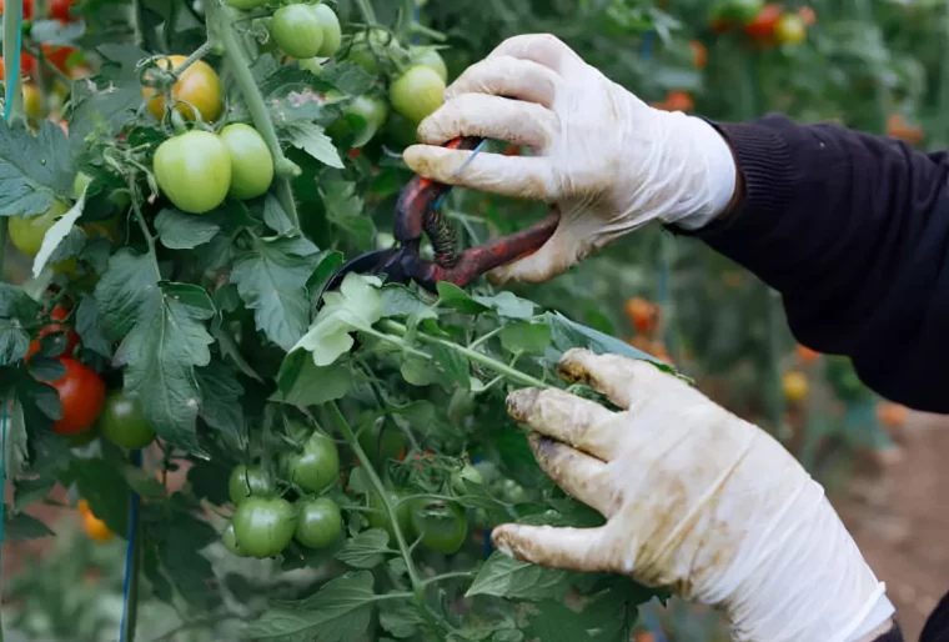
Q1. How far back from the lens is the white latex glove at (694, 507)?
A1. 834 millimetres

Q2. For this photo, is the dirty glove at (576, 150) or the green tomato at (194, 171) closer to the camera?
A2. the green tomato

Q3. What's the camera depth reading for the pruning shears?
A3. 899 millimetres

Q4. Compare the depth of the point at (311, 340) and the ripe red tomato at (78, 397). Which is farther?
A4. the ripe red tomato at (78, 397)

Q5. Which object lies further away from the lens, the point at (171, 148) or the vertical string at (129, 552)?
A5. the vertical string at (129, 552)

